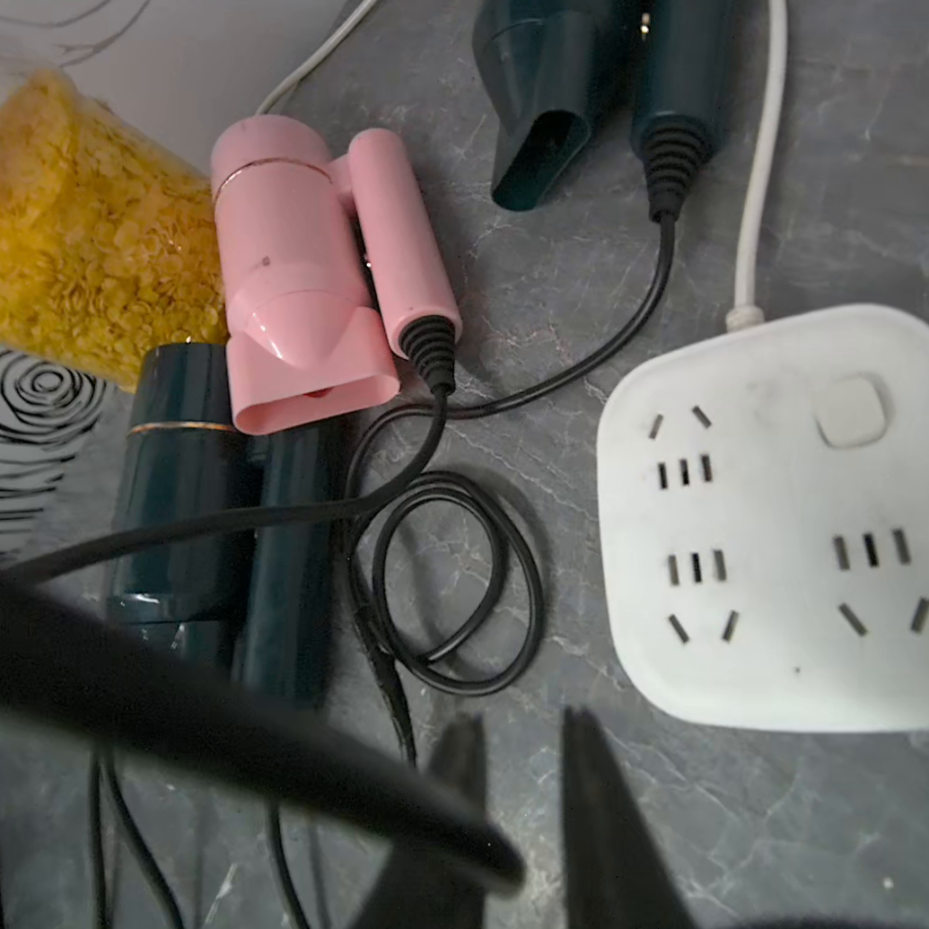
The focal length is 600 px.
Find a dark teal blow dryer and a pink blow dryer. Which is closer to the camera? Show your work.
Dark teal blow dryer: pixel (574, 17), depth ≈ 21.4 cm
Pink blow dryer: pixel (311, 346), depth ≈ 25.9 cm
Depths: 21.4 < 25.9
Answer: dark teal blow dryer
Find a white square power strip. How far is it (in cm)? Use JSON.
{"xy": [813, 571], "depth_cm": 14.7}
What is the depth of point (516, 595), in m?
0.223
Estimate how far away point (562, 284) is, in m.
0.252
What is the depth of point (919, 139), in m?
0.191
